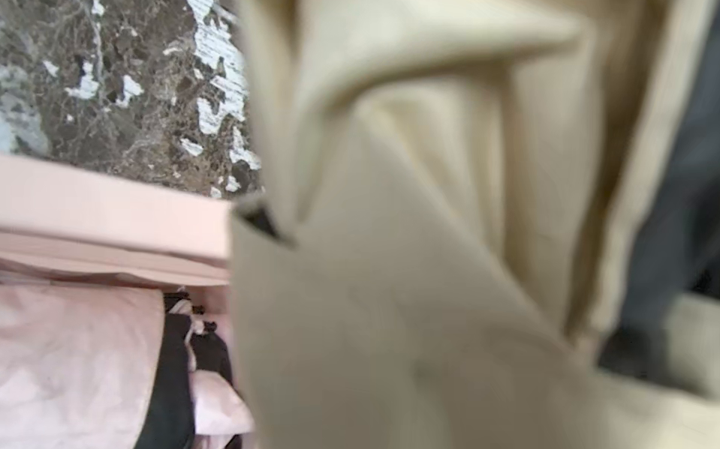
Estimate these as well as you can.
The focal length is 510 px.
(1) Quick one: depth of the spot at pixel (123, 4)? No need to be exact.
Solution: 0.26 m
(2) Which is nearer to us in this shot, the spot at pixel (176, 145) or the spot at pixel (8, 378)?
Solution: the spot at pixel (8, 378)
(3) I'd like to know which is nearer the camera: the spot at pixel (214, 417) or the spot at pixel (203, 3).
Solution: the spot at pixel (214, 417)
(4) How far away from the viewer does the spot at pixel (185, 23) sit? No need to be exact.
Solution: 0.27 m
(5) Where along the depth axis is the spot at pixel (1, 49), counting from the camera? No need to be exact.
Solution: 0.24 m
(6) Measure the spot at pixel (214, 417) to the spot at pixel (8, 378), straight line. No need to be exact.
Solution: 0.06 m
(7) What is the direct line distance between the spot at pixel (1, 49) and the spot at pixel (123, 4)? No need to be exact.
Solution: 0.05 m
